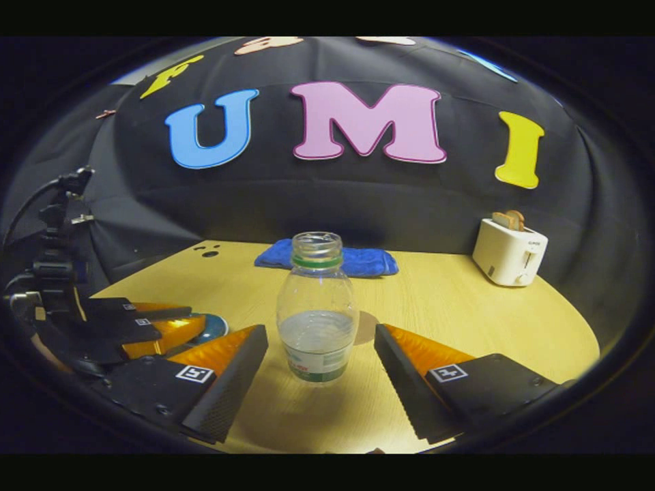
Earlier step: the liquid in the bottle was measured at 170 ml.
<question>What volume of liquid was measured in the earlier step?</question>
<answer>The liquid was measured at 170 ml.</answer>
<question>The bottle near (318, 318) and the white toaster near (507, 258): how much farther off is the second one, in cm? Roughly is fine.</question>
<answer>roughly 25 cm</answer>
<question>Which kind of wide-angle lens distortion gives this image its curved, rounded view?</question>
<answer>Fisheye</answer>
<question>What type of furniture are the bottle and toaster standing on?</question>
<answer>Table</answer>
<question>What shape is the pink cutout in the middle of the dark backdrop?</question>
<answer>The letter M</answer>
